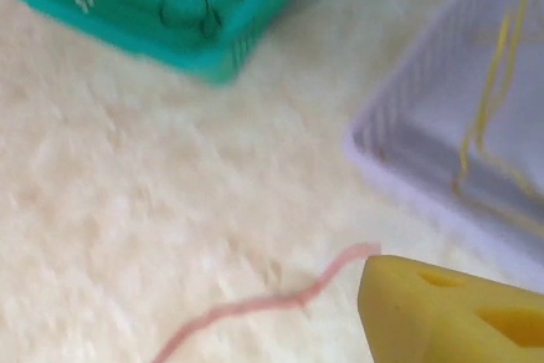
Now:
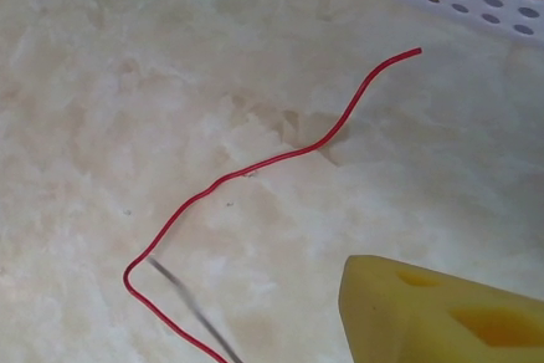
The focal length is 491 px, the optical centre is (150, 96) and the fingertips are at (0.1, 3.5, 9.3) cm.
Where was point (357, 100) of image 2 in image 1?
[331, 269]
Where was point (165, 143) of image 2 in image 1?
[169, 270]
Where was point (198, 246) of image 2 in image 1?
out of view
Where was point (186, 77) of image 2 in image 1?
[190, 213]
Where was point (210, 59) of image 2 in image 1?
[211, 200]
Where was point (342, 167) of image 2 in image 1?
[312, 320]
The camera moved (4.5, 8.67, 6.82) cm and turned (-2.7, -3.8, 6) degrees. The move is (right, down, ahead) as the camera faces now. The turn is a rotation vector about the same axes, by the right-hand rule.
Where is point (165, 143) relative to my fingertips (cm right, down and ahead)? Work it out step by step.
Match in image 1: (169, 270)
Lens distortion: small
Corrected for the turn = (169, 270) rotated by (2.7, 3.8, -6) degrees = (218, 241)
Parallax in y = 241 - 143 = 98 px
Pixels from centre = 241 - 96 = 145 px
Depth = (focal length · move down - pixels from centre · move ahead) / parallax = (491 · 8.67 - 145 · 6.82) / 98 = (4256.97 - 988.9) / 98 = 3268.07 / 98 = 33.3 cm
Right of the camera = (x - centre x) · depth / focal length = (165 - 150) · 33.3 / 491 = 1.0 cm
Down from the camera = (y - centre y) · depth / focal length = (143 - 96) · 33.3 / 491 = 3.2 cm
Offset = (right, down, depth) - fingertips = (1.0, 3.2, 33.3) - (0.1, 3.5, 9.3) = (0.9, -0.3, 24.0) cm
Is that point where the fingertips would close? no
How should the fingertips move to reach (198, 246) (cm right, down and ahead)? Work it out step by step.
Match in image 1: out of view, so can't triangulate
Estimated depth ≈ 28.7 cm
Right of the camera = (x - centre x) · depth / focal length = (198 - 150) · 28.7 / 491 = 2.8 cm
Down from the camera = (y - centre y) · depth / focal length = (246 - 96) · 28.7 / 491 = 8.8 cm
Offset = (right, down, depth) - fingertips = (2.8, 8.8, 28.7) - (0.1, 3.5, 9.3) = (2.7, 5.3, 19.4) cm
Is that point where the fingertips would close? no
